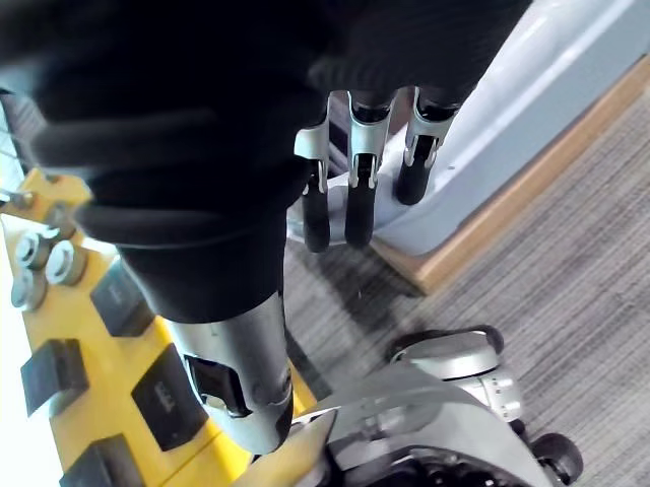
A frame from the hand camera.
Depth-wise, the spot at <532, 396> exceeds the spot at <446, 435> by 33.3 cm.
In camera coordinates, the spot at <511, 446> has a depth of 17.0 cm.
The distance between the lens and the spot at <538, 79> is 17.5 cm.
